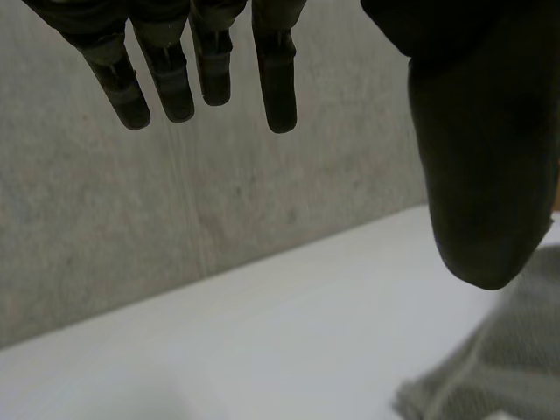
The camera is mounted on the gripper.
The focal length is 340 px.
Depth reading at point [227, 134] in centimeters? 65.5 centimetres.
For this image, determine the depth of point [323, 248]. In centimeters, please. 72.4 centimetres.
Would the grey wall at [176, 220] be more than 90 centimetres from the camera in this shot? Nope.
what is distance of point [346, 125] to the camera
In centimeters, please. 80.8 centimetres.
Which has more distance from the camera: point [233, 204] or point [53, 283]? Point [233, 204].
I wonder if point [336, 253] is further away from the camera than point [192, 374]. Yep.
